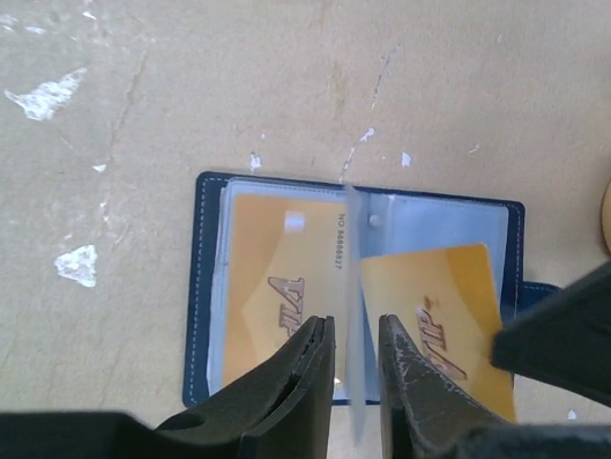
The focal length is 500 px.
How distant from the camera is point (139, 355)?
225 mm

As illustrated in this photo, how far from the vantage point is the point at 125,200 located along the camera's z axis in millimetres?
225

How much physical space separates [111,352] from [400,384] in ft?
0.555

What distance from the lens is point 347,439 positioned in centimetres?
23.4

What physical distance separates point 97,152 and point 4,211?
43 mm

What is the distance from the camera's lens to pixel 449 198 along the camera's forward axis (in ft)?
0.779

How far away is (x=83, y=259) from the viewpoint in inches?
8.80

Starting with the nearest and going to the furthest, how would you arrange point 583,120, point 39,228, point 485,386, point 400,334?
point 400,334
point 485,386
point 39,228
point 583,120

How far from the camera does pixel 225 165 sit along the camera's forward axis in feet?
0.752

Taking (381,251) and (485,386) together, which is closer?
(485,386)

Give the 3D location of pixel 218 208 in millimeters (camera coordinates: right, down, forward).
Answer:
(-37, -9, 227)

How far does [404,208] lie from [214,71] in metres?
0.105

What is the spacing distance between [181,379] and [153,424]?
2.3 cm

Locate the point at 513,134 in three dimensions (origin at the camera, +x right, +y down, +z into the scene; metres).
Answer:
(0.107, -0.049, 0.243)

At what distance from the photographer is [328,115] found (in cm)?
23.4

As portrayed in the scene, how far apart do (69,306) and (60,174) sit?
0.182 ft

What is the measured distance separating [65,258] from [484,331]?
0.172m

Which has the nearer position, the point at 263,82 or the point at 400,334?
the point at 400,334

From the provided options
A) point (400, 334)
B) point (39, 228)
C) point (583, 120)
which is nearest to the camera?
point (400, 334)

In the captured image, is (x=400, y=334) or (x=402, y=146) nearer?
(x=400, y=334)

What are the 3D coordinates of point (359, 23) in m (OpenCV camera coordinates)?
(0.026, -0.097, 0.236)

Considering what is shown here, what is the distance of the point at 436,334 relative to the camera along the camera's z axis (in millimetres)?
164

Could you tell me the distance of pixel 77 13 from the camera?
0.735ft
